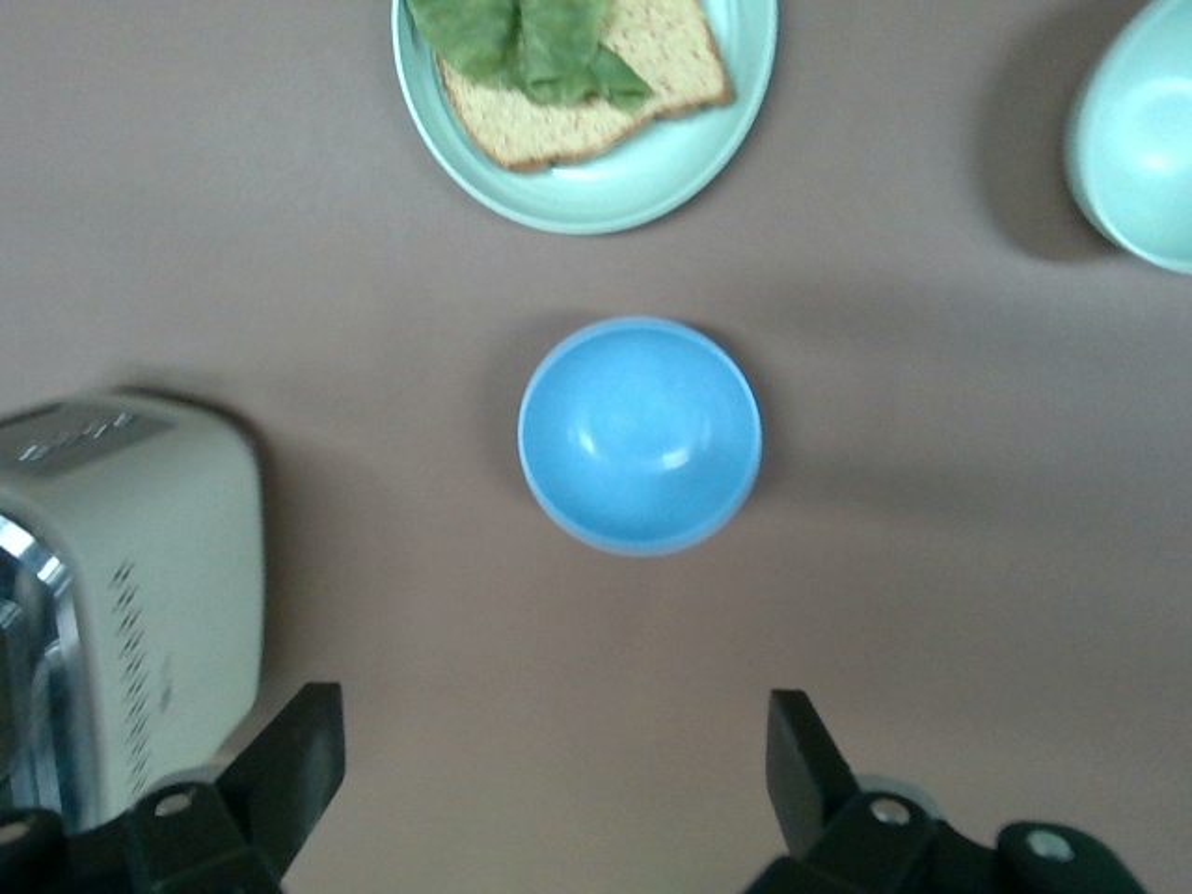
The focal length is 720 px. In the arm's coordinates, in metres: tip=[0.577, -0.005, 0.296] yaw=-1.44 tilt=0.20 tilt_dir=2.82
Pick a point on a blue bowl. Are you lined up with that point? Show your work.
Blue bowl: at (639, 423)
Where the gripper would land: (627, 427)
Offset right in the picture ≈ 0.007 m
Offset up in the picture ≈ 0.002 m
Picture right, in the arm's axes = (cos(yaw), sin(yaw)) = (cos(-1.44), sin(-1.44)) = (0.130, -0.991)
Picture up, in the arm's axes = (-sin(yaw), cos(yaw)) = (0.991, 0.130)
Move = offset right × picture right + offset up × picture up = 0.007 × (0.130, -0.991) + 0.002 × (0.991, 0.130) = (0.003, -0.007) m
Goal = tip + move = (0.577, -0.005) + (0.003, -0.007) = (0.580, -0.012) m
Length of the move = √(0.003² + (-0.007)²) = 0.008 m
Lined up (within 0.02 m)? 0.008 < 0.02, so yes
